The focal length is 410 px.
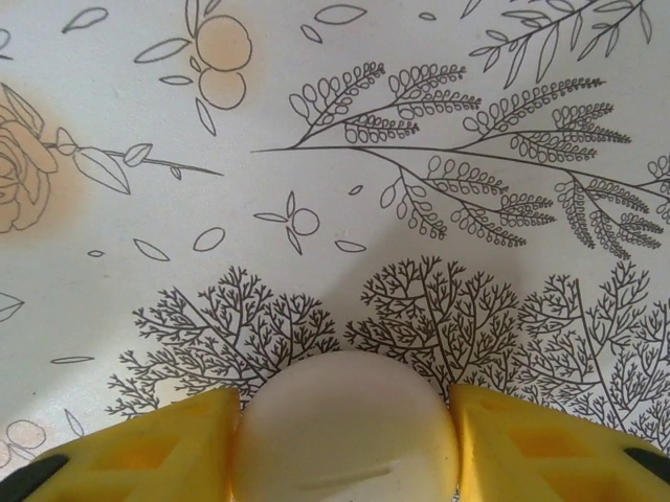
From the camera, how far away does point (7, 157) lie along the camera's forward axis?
78mm

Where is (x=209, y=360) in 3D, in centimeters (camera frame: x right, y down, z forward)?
(-2.9, 2.5, 9.3)

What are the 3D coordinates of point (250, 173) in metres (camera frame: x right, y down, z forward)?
(-0.017, -0.016, 0.082)

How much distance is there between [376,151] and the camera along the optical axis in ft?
0.27

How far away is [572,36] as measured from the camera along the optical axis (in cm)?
7.9

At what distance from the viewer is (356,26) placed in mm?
76

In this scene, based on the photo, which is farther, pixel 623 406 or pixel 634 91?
pixel 623 406

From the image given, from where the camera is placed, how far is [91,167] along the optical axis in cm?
7.9

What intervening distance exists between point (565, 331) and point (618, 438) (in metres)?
0.04

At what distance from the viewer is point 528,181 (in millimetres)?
86

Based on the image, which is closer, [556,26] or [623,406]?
[556,26]

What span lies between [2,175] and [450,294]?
0.10 meters

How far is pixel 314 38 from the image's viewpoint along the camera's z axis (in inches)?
2.99

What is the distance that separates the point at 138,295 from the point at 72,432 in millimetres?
40

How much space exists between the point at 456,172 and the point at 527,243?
23 millimetres

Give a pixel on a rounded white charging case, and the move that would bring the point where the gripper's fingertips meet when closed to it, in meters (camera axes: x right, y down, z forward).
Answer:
[347, 425], offset (0.001, -0.003, -0.016)

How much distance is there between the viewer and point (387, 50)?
7.7 centimetres
